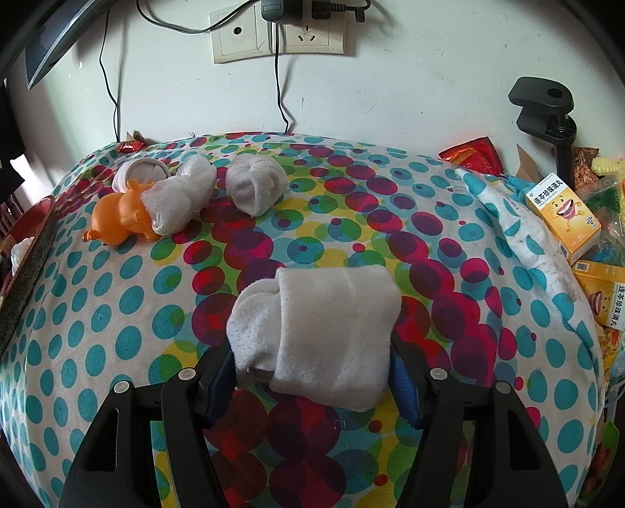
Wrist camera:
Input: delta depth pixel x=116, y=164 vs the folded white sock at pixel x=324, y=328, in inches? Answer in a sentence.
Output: The depth of pixel x=116, y=164 exceeds that of the folded white sock at pixel x=324, y=328 by 8.2 inches.
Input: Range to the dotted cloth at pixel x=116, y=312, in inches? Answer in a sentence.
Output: From the look of it, the dotted cloth at pixel x=116, y=312 is 5.2 inches from the camera.
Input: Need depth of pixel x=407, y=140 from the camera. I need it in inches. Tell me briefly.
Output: The photo places pixel x=407, y=140 at a depth of 10.2 inches.
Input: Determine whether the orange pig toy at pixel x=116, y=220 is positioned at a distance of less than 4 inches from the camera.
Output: nope
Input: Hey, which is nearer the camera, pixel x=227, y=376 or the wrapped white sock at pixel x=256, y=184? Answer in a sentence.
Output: In the comparison between pixel x=227, y=376 and the wrapped white sock at pixel x=256, y=184, the closer to the camera is pixel x=227, y=376.
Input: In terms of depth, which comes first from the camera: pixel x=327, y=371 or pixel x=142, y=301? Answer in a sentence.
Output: Of pixel x=327, y=371 and pixel x=142, y=301, the camera is closer to pixel x=327, y=371.
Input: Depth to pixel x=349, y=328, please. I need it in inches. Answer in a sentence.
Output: The distance from the camera to pixel x=349, y=328 comes out to 3.5 inches.
